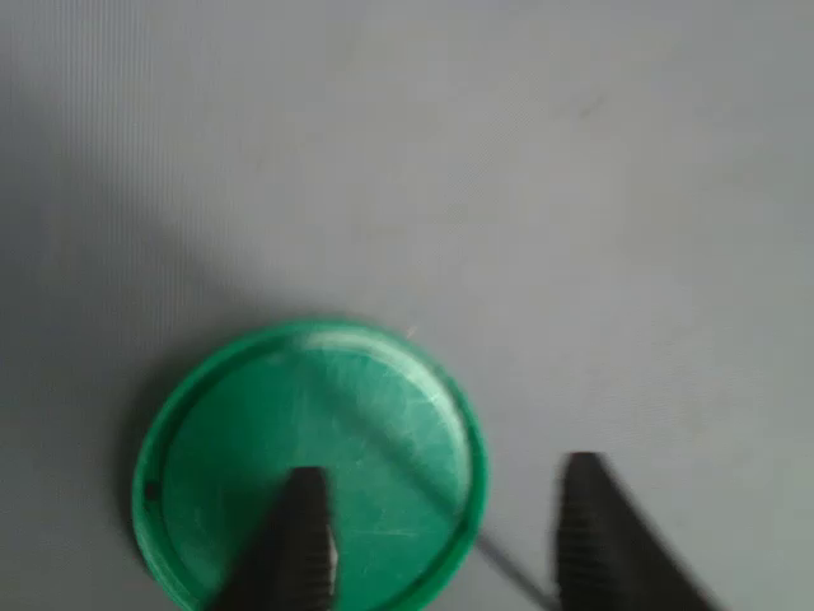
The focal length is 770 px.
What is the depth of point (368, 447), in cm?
19.5
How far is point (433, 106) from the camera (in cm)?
18.2
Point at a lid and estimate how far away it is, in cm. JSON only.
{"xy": [340, 397], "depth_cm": 19.1}
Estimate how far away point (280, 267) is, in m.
0.184
